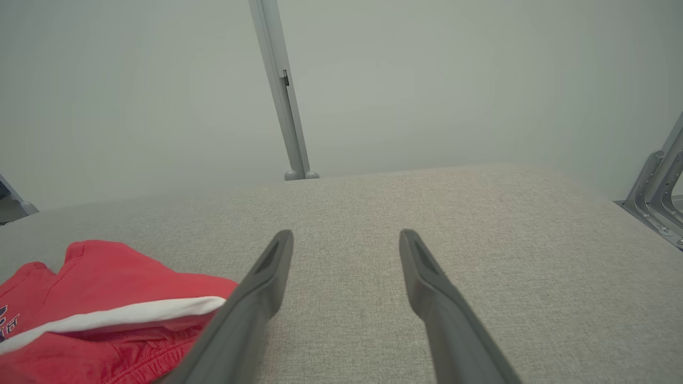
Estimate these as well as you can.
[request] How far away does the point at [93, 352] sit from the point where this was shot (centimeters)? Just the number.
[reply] 17
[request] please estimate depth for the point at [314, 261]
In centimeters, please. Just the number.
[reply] 27
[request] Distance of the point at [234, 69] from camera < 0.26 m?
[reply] no
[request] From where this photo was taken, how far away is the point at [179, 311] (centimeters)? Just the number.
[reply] 17
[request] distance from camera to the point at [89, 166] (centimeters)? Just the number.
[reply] 79
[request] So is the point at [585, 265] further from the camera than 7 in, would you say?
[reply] yes
